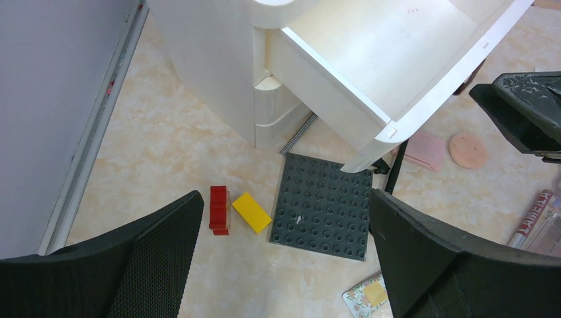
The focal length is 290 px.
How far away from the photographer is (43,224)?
0.399 meters

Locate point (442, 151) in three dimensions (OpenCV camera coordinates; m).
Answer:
(0.242, -0.012, 0.436)

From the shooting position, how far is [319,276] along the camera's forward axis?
36.8cm

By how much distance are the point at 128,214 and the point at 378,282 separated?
0.334 m

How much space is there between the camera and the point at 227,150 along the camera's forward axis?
0.414 metres

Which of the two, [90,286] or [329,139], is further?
[329,139]

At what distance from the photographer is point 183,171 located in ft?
1.305

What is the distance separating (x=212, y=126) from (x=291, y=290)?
251 millimetres

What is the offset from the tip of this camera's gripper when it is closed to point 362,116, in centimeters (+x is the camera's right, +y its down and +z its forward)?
(5.7, -5.1, 6.2)

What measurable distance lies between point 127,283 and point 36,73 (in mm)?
411

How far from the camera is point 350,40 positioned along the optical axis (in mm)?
295

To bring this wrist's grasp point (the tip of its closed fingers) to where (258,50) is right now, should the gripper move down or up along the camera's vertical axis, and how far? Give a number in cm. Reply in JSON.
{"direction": "up", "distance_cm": 10.7}

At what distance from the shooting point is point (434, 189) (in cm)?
42.3

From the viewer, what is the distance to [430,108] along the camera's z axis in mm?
202

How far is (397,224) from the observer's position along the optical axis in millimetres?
110

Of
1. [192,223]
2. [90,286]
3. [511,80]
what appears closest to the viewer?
[90,286]

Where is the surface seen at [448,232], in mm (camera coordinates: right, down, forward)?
(51, 23, 89)

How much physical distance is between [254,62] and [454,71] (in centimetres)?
15.8

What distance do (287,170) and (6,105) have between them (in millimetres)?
339

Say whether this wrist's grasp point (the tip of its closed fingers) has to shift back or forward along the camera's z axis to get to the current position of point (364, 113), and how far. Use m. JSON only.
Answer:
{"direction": "forward", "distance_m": 0.057}

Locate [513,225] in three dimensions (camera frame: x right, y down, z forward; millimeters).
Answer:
(334, 97, 414)

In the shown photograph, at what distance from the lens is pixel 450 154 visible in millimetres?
439

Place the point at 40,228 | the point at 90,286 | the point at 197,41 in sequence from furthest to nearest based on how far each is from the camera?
1. the point at 40,228
2. the point at 197,41
3. the point at 90,286

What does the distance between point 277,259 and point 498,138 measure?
0.405 m

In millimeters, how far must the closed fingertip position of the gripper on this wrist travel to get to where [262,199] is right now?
250

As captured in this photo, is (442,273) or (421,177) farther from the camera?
(421,177)

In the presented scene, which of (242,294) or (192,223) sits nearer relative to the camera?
(192,223)
